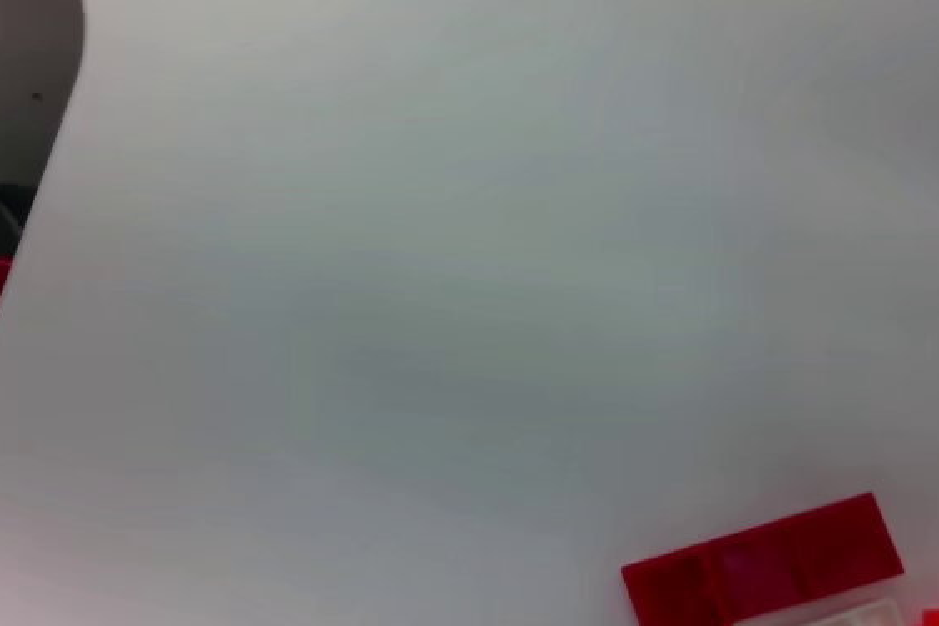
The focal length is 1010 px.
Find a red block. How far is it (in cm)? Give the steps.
Position in the image: (690, 593)
Edge pixels: (634, 610), (888, 534)
Size in the image = √((888 - 634)² + (610 - 534)²) = 265 px
True size ≈ 4.9 cm
Depth = focal length · true size / size in the image = 1010 · 4.9 / 265 = 18.7 cm
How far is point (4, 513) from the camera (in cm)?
20.4
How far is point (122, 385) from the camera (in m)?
0.210
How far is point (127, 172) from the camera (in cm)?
22.3
